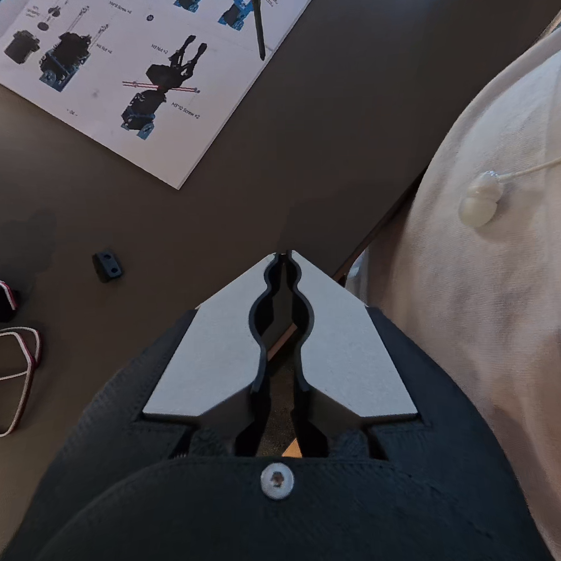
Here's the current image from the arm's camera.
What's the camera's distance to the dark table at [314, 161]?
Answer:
164 mm
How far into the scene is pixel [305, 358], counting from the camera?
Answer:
78 mm
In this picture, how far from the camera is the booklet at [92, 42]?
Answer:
209 mm
